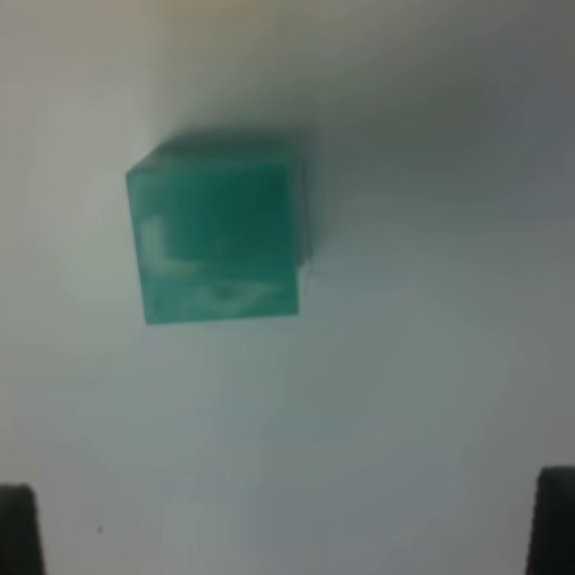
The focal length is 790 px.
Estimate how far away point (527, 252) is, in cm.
23.2
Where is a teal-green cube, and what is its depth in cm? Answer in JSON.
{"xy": [212, 201], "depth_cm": 19.4}
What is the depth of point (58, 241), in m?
0.236
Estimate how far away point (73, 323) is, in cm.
24.3
